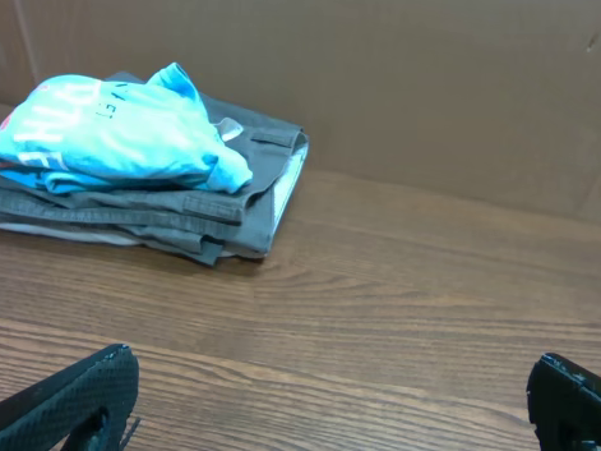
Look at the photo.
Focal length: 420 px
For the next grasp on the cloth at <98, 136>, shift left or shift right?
left
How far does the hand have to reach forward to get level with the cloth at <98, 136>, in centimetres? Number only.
25.6
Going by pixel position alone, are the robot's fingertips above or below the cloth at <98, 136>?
below
